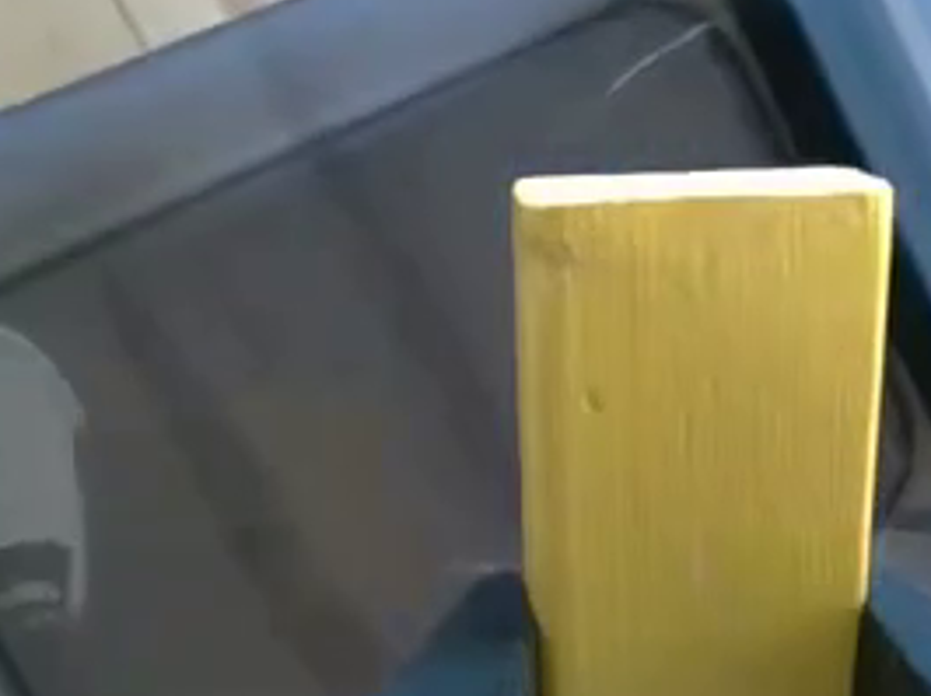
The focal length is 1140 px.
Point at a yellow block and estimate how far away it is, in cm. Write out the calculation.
Position in the image: (701, 274)
Opposite edges: (525, 521), (868, 513)
Size in the image = √((868 − 525)² + (521 − 513)²) = 343 px
Real size ≈ 2.9 cm
Distance from the camera = focal length × real size / size in the image = 1140 × 2.9 / 343 = 9.6 cm
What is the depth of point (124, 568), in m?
0.189
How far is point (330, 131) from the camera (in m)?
0.206
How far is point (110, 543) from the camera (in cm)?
18.8
